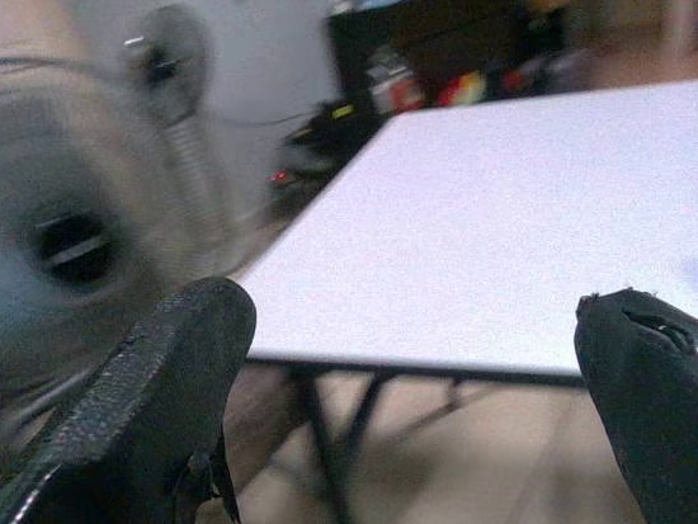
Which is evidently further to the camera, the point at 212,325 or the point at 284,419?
the point at 284,419

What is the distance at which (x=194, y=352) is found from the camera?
0.248ft

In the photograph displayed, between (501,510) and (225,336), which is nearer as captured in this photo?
(225,336)

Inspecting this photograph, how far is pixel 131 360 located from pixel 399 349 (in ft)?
1.07

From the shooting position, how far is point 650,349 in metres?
0.07

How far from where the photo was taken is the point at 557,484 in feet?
2.94

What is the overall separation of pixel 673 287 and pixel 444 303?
0.547 feet

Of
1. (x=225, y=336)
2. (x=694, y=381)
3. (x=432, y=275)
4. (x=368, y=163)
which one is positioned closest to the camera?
(x=694, y=381)

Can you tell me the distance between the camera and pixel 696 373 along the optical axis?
0.216 feet

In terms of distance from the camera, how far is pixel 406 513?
3.018 ft

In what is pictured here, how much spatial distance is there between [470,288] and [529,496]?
0.64 metres

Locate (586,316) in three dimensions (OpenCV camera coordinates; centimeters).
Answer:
(4.4, 1.0, 9.4)

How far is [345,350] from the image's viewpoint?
39.9 centimetres

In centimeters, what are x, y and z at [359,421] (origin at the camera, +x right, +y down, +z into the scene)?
(1.3, 19.1, 61.8)

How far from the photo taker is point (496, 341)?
1.192 feet

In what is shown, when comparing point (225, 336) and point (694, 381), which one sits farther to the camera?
point (225, 336)

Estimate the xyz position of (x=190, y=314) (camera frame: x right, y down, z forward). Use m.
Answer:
(-0.024, 0.008, 0.080)

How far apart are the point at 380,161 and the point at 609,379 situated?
0.70m

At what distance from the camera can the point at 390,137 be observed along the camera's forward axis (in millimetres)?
847

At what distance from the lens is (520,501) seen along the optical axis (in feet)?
2.90

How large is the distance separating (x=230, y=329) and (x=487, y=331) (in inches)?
12.23

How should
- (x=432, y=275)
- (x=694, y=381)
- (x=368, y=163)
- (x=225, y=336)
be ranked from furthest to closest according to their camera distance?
(x=368, y=163) > (x=432, y=275) > (x=225, y=336) > (x=694, y=381)

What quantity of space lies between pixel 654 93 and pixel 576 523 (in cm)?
69.5
